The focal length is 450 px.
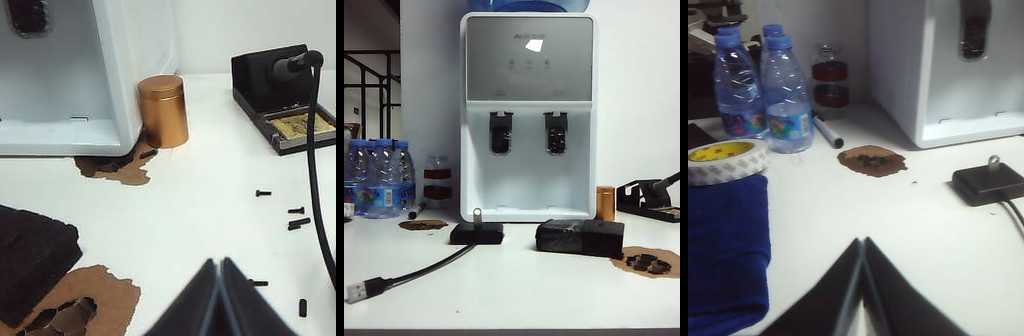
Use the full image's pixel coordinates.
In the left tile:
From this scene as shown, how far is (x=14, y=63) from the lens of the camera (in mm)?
481

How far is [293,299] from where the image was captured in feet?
0.959

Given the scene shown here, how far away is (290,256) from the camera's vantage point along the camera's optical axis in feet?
1.064

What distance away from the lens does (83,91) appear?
1.583 ft

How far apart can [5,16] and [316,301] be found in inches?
14.68

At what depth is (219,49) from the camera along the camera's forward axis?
0.666 m

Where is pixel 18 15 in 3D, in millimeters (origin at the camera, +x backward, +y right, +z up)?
(-406, -129, 132)

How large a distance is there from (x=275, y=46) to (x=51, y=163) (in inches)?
14.46

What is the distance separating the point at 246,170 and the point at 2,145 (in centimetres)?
25.5

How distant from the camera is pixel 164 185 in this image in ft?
1.376

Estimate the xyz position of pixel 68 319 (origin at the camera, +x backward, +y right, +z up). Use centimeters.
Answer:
(-29.7, -6.1, -9.4)

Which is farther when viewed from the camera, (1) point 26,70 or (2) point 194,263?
(1) point 26,70

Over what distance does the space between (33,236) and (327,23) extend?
1.642 ft

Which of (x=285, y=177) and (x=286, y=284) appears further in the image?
(x=285, y=177)

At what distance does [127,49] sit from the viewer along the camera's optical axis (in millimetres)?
438

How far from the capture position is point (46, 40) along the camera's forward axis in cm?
45.1

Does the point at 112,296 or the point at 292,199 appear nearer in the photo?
the point at 112,296

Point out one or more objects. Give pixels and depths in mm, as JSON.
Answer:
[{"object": "soldering iron stand", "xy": [285, 102], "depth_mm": 502}]
